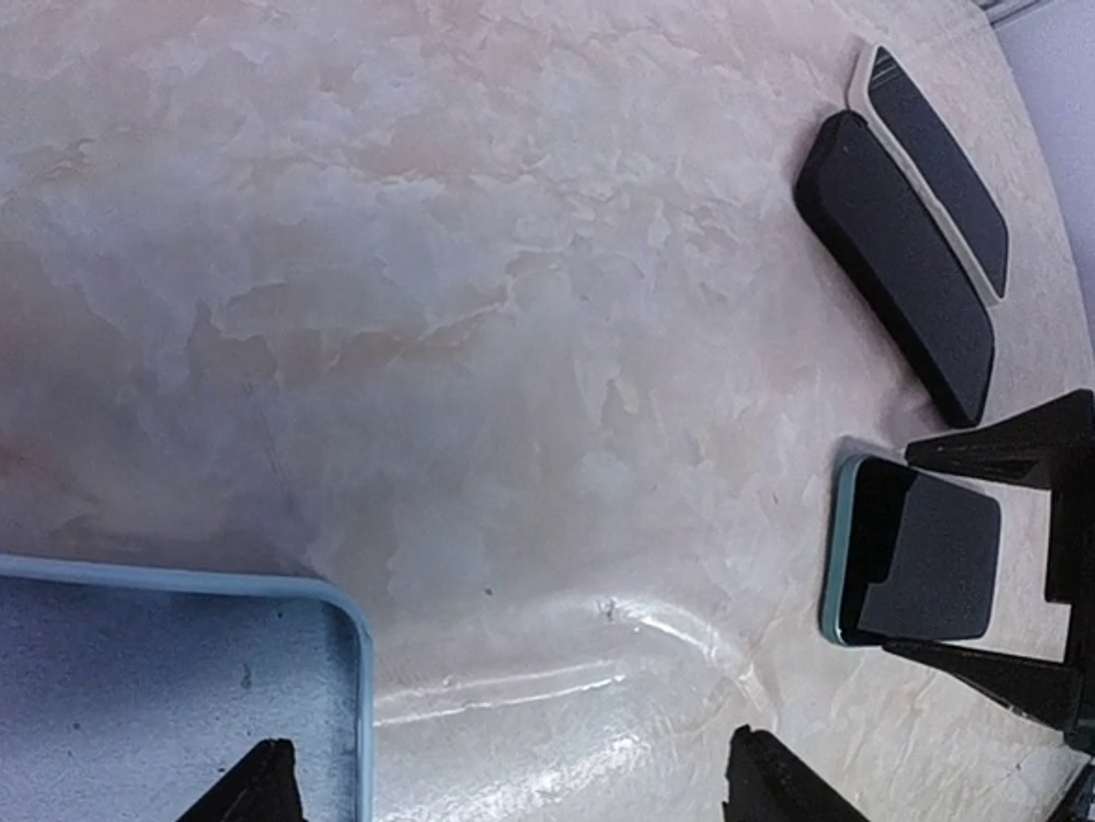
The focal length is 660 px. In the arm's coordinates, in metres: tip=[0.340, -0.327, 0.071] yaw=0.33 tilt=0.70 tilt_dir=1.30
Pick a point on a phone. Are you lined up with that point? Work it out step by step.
Phone: at (902, 119)
Spot straight below the gripper: (401, 684)
Offset right in the picture ≈ 0.243 m
Offset up in the picture ≈ 0.226 m
Picture right, in the arm's axes = (cos(yaw), sin(yaw)) = (cos(0.33), sin(0.33)) = (0.946, 0.324)
Picture up, in the arm's axes = (-sin(yaw), cos(yaw)) = (-0.324, 0.946)
Move = offset right × picture right + offset up × picture up = 0.243 × (0.946, 0.324) + 0.226 × (-0.324, 0.946) = (0.157, 0.293) m
Target = tip + move = (0.340, -0.327) + (0.157, 0.293) = (0.497, -0.034) m
Length of the move = √(0.157² + 0.293²) = 0.332 m
Lined up (within 0.02 m)? 0.332 ≥ 0.02, so no
